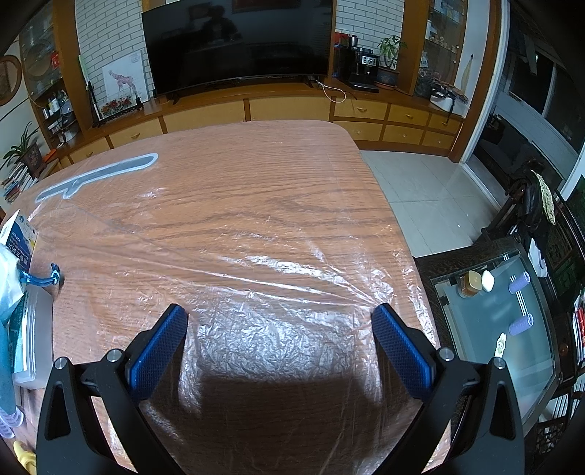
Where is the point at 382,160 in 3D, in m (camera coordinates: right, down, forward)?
(0.808, -0.696, 1.587)

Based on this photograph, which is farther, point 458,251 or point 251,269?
point 458,251

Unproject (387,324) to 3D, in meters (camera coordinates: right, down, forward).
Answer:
(0.050, 0.037, 0.094)

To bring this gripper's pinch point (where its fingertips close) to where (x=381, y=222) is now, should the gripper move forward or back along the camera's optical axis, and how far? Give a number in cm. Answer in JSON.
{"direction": "forward", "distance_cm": 2.4}

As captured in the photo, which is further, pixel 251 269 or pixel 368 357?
pixel 251 269

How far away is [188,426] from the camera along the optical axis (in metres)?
0.08

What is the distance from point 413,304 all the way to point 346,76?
178.3 cm

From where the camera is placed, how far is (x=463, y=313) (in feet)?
1.22

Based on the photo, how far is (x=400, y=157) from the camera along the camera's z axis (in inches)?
64.63

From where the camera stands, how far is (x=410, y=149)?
167.2 cm

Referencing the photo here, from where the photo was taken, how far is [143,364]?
62 mm

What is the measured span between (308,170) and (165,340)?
0.17 m

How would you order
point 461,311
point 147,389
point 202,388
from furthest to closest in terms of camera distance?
point 461,311 → point 202,388 → point 147,389

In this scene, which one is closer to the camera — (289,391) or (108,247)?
(289,391)

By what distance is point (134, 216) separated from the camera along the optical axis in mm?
159

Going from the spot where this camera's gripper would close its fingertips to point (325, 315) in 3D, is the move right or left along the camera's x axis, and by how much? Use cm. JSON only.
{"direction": "right", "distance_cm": 2.2}

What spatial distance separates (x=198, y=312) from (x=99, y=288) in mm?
85

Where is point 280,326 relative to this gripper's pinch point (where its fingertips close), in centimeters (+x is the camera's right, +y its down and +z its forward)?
(-0.2, 0.5, -1.7)

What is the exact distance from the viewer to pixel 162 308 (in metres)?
0.12

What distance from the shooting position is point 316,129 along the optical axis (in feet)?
0.77

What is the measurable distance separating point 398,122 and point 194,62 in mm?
1595

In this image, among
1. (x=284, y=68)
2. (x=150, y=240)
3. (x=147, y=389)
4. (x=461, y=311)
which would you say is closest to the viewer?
(x=147, y=389)

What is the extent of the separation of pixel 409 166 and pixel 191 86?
5.898ft

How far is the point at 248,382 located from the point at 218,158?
0.19m

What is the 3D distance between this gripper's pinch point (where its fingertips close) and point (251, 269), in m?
0.03

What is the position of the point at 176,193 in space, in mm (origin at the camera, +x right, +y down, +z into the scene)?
(-90, -46, 172)

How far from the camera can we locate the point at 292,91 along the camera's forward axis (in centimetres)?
121.3
